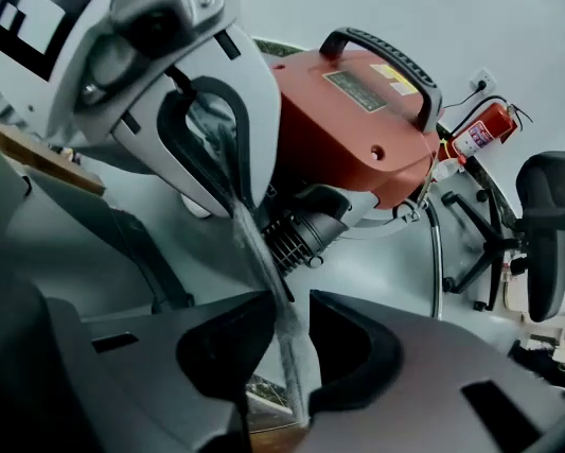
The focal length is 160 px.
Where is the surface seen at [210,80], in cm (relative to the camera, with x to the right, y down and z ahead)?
(-3.6, -7.0, 5.6)

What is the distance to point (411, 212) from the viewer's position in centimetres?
18.9

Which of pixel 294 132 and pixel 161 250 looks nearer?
pixel 294 132

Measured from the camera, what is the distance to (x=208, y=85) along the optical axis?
2.28 inches

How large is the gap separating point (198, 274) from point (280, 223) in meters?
0.526

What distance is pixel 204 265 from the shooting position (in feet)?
1.775

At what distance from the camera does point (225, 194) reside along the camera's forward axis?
0.109m

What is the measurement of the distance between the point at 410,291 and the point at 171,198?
1026mm

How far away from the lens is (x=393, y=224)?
0.649 ft

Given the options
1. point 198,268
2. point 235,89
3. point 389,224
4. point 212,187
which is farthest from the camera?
point 198,268

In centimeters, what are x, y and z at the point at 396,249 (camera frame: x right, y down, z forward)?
(43.8, 9.7, 53.5)

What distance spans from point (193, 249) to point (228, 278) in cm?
16.6

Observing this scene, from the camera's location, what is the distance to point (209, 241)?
55.2cm

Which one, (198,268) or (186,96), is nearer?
(186,96)

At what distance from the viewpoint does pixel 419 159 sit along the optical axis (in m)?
0.104

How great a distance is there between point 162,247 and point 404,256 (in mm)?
939

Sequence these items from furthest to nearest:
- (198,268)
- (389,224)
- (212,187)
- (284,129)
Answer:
(198,268) → (389,224) → (284,129) → (212,187)

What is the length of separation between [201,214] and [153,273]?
9.96 inches

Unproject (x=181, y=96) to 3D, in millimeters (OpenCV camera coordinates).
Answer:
(-54, -67, 61)

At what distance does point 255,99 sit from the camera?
0.068 m

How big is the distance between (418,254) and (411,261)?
0.152ft

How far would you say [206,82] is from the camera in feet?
0.185

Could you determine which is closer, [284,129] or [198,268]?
[284,129]
